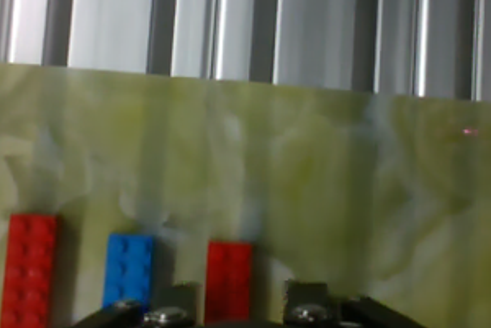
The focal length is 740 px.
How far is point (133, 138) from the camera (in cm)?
27.5
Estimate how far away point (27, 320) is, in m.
0.256
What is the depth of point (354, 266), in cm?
27.3
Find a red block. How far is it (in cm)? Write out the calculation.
Pixel: (31, 228)
Edge pixels: (3, 281), (49, 285)
Span in pixels = sqrt((49 - 3)^2 + (285 - 281)^2) = 46 px
Physical span ≈ 1.6 cm
Distance from the camera = focal length * physical span / span in pixels = 740 * 1.6 / 46 = 25.7 cm
